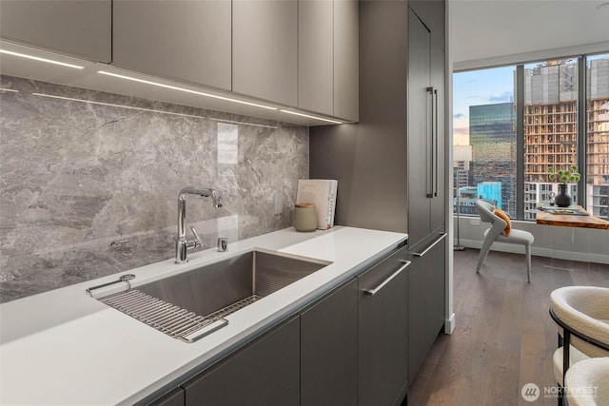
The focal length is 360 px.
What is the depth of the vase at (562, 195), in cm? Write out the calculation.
Endpoints: (562, 183), (562, 207)
Physical span ≈ 30.5 cm
Apparent span = 207 - 183 = 24 px
Depth = focal length × physical span / apparent span = 360 × 30.5 / 24 = 457.5 cm
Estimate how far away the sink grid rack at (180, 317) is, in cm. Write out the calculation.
Endpoints: (99, 299), (246, 306)
Physical span ≈ 36.0 cm
Apparent span = √((246 - 99)² + (306 - 299)²) = 147 px
Depth = focal length × physical span / apparent span = 360 × 36.0 / 147 = 88.2 cm
